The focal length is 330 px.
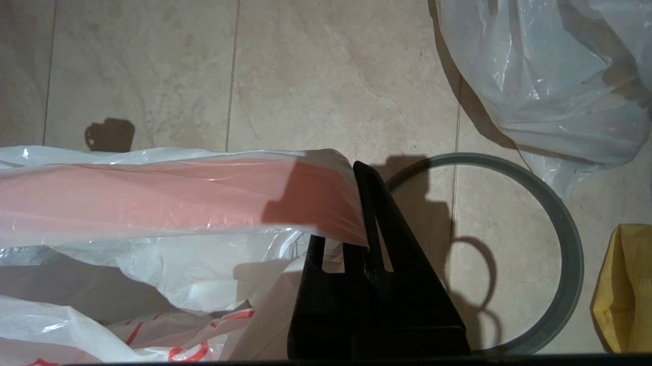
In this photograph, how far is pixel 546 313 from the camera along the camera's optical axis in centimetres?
37.7

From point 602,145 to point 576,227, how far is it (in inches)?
3.76

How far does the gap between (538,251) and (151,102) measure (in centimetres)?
54.8

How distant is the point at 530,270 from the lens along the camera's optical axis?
0.382 metres

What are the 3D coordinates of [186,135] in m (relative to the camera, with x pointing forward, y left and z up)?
(0.466, 0.199, 0.069)

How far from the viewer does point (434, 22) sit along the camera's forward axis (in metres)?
0.406

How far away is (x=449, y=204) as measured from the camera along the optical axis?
40.1cm

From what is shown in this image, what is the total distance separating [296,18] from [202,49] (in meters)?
0.140

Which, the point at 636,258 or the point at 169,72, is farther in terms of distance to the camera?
the point at 169,72

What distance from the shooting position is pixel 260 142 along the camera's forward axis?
446 millimetres

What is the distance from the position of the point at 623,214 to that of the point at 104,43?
2.372 feet

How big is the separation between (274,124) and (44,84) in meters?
0.385

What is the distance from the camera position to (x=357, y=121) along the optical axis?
0.422 m

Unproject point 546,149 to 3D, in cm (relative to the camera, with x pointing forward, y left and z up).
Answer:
(37.3, -25.3, 3.9)

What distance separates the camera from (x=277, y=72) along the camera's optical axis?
0.442 metres

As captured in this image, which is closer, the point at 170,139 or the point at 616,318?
the point at 616,318

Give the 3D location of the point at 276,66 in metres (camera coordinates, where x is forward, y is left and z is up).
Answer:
(0.443, 0.067, 0.159)

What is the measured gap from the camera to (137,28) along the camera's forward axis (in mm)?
483

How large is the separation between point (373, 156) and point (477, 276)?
193 millimetres

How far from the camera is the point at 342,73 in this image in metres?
0.426

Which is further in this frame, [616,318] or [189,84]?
[189,84]
